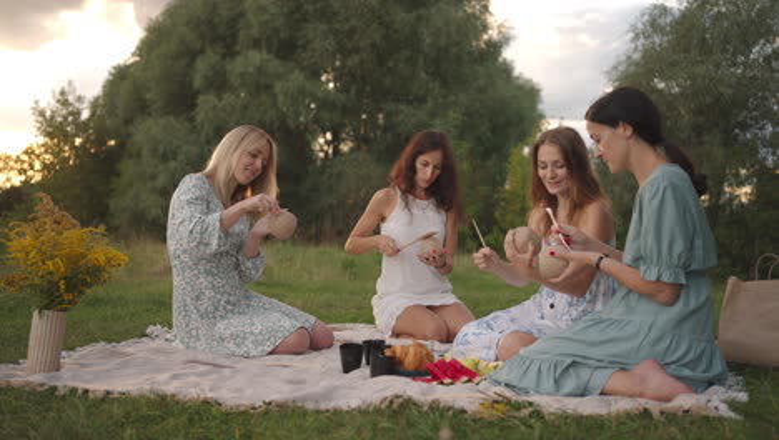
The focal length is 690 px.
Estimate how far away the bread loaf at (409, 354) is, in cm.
423.4
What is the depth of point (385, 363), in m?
4.145
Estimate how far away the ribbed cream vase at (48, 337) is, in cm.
422.3
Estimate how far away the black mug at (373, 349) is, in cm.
443.8
